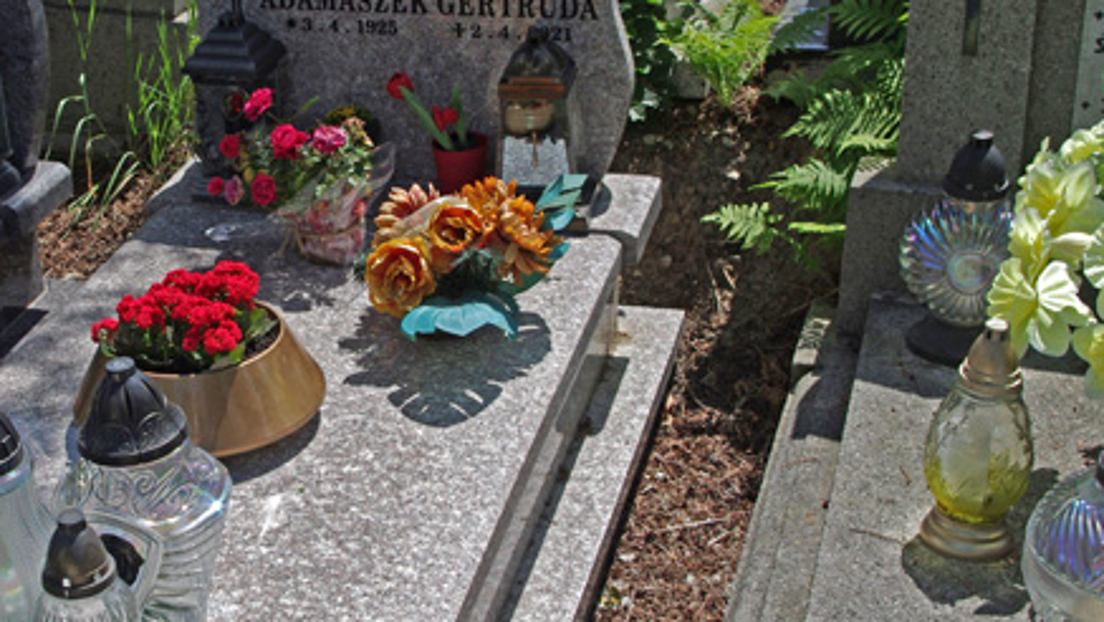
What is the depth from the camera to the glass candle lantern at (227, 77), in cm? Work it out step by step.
Edge pixels: (281, 41), (203, 168)
Physical size parallel to the image plane ≈ 22.8 cm
Size in the image = √((281 - 203)² + (168 - 41)²) = 149 px
Focal length ≈ 1880 px
Distance from the camera = focal length · physical size / size in the image = 1880 · 22.8 / 149 = 287.7 cm
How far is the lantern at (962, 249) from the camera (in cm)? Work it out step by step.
Edge pixels: (991, 132), (919, 356)
Physical size parallel to the image plane ≈ 29.3 cm
Size in the image = √((991 - 919)² + (356 - 132)²) = 235 px
Distance from the camera = focal length · physical size / size in the image = 1880 · 29.3 / 235 = 234.4 cm
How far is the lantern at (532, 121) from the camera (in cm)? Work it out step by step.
Edge pixels: (537, 24), (537, 196)
Physical size parallel to the image plane ≈ 27.9 cm
Size in the image = 196 - 24 = 172 px
Distance from the camera = focal length · physical size / size in the image = 1880 · 27.9 / 172 = 305.0 cm
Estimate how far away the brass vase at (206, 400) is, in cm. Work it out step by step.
Edge pixels: (76, 424), (320, 367)
Physical size parallel to the image plane ≈ 33.9 cm
Size in the image = √((320 - 76)² + (424 - 367)²) = 251 px
Distance from the camera = focal length · physical size / size in the image = 1880 · 33.9 / 251 = 253.9 cm
